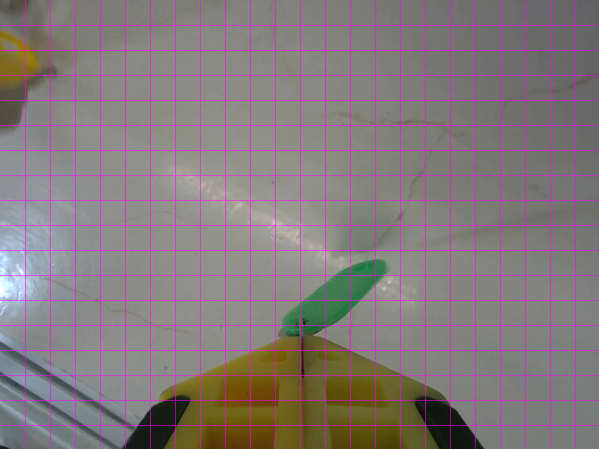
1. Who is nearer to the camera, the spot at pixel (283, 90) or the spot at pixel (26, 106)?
spot at pixel (283, 90)
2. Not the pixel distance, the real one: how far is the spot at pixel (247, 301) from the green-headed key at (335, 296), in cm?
5.1
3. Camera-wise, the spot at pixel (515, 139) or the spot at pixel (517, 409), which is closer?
spot at pixel (515, 139)
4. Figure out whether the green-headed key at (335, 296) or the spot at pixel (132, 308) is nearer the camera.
green-headed key at (335, 296)
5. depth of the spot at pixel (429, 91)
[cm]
12.1
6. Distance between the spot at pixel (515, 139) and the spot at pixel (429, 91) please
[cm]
3.2
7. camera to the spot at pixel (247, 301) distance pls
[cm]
17.1
